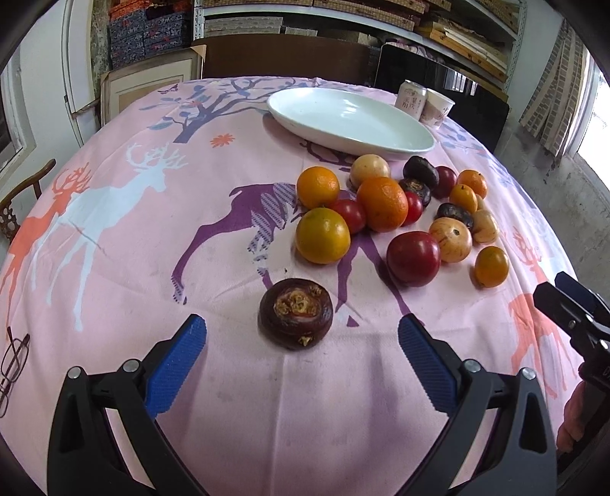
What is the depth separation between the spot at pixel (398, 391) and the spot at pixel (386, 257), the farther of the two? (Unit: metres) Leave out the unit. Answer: 0.065
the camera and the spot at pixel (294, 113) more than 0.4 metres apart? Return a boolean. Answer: false
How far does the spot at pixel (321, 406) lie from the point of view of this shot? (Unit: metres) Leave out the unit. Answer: 0.108
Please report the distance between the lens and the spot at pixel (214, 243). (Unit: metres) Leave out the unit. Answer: 0.166
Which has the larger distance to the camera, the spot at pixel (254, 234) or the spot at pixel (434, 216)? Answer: spot at pixel (434, 216)
